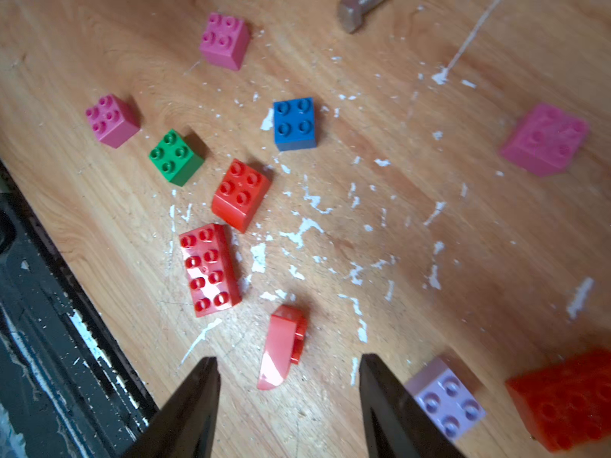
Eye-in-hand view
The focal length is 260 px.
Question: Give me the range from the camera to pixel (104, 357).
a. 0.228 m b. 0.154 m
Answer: a.

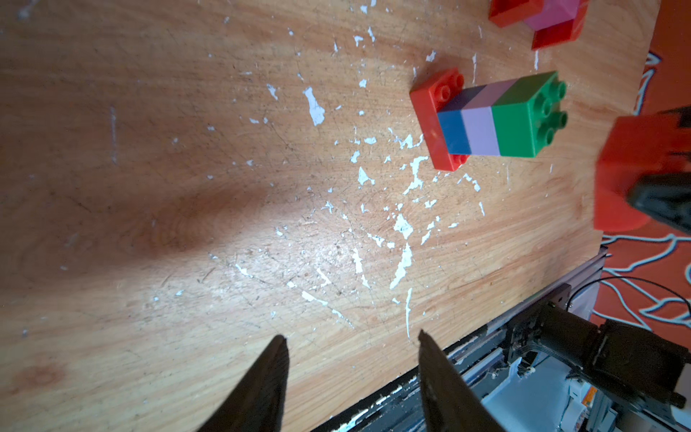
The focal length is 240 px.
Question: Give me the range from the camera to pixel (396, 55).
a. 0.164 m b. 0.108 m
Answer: a.

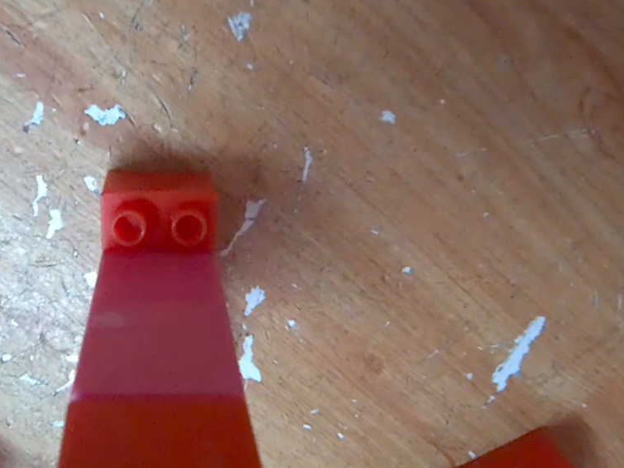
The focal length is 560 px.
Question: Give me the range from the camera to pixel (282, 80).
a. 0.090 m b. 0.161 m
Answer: b.

